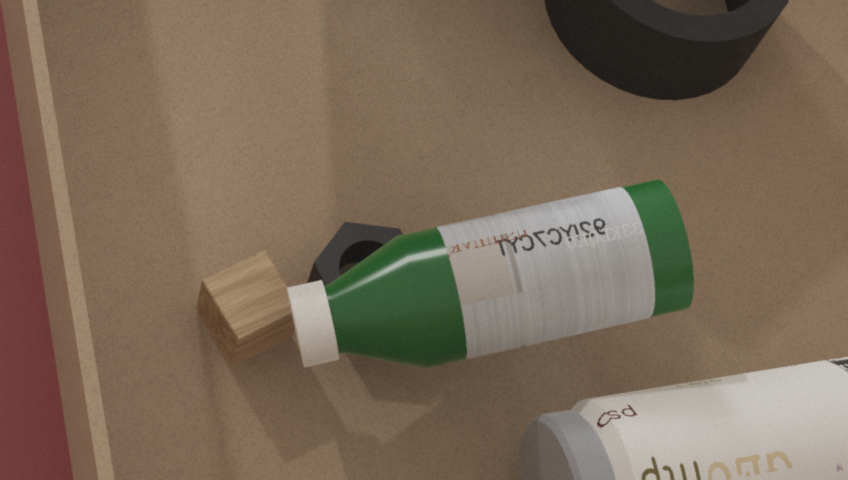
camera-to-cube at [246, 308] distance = 60.0 cm
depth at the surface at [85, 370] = 48.3 cm
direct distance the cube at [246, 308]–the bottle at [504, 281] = 10.0 cm
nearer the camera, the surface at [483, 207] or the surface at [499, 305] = the surface at [499, 305]
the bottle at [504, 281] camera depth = 57.4 cm
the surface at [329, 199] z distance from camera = 65.9 cm
